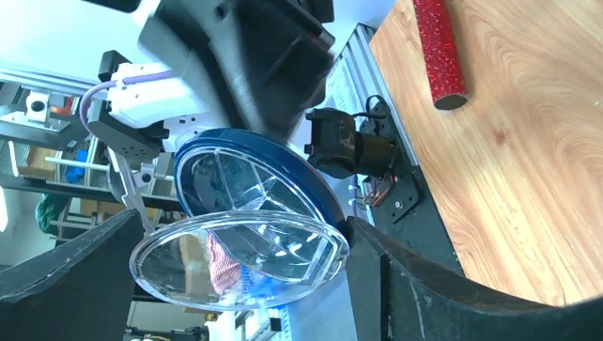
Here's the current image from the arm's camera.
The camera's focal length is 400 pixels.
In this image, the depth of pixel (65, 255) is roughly 95 mm.
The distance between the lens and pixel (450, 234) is 504 mm.
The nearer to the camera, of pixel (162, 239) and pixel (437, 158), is pixel (162, 239).
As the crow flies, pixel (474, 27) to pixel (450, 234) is 258 mm.
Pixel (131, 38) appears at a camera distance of 714 mm.
